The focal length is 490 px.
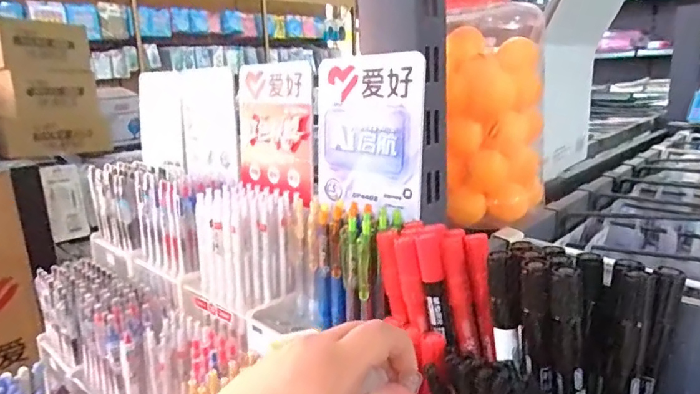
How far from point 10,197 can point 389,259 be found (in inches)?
48.86

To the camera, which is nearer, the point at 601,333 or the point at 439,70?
the point at 601,333

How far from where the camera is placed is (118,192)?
23.19 inches

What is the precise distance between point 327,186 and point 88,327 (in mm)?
303

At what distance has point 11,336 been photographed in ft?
3.921

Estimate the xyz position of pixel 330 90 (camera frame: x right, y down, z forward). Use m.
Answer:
(-0.017, -0.092, 0.426)

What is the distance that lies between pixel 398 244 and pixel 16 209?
1.279 m

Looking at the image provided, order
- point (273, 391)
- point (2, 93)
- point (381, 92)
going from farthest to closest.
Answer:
point (2, 93) > point (381, 92) > point (273, 391)

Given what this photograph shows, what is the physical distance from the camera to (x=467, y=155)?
464 millimetres

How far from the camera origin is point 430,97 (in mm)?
400

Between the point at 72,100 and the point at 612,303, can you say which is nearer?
the point at 612,303

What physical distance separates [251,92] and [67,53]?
114.9cm

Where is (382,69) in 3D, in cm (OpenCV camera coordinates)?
(2.6, -10.0, 38.6)

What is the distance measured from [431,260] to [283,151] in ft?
0.696

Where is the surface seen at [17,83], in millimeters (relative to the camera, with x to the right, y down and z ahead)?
(-891, -303, 1322)

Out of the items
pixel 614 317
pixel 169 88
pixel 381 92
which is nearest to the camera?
pixel 614 317

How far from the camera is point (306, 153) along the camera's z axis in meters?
0.457

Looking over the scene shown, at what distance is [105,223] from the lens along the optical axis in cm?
62.5

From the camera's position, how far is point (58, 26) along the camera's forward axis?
1344 mm

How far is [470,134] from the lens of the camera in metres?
0.460

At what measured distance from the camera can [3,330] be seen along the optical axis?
3.868 feet

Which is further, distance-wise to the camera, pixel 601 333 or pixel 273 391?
pixel 601 333

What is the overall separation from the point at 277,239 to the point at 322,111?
121mm
